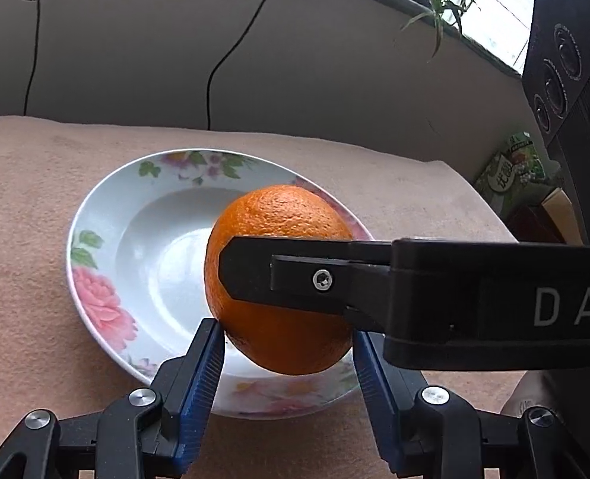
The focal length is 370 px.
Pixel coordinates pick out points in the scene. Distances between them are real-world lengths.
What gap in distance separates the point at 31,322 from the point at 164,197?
109mm

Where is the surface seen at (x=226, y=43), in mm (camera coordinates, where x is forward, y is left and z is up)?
(389, 82, 235)

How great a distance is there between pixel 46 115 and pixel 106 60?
4.10 inches

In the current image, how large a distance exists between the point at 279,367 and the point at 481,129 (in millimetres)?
757

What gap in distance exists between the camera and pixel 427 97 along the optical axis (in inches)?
22.60

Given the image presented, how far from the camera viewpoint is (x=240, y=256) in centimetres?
10.3

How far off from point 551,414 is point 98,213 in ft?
0.672

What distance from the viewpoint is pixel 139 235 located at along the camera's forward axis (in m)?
0.192

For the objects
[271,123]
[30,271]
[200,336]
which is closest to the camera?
[200,336]

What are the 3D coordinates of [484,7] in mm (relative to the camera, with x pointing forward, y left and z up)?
(1292, -897, 1086)

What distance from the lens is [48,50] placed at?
0.300 meters

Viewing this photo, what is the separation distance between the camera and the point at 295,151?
1.150ft

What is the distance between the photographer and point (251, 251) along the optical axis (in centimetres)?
10.1

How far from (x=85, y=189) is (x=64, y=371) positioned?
129 mm

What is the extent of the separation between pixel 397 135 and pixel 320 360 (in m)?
0.574

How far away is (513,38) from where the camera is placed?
1475mm

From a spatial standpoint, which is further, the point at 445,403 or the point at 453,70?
the point at 453,70

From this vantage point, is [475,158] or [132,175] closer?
[132,175]

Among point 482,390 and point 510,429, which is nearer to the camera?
point 510,429

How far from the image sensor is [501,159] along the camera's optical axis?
76.3 cm

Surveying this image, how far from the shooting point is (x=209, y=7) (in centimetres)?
34.9

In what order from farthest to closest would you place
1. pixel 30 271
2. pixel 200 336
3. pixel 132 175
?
pixel 132 175
pixel 30 271
pixel 200 336

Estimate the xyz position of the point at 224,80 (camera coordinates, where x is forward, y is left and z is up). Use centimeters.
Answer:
(42.3, 8.8, 20.0)
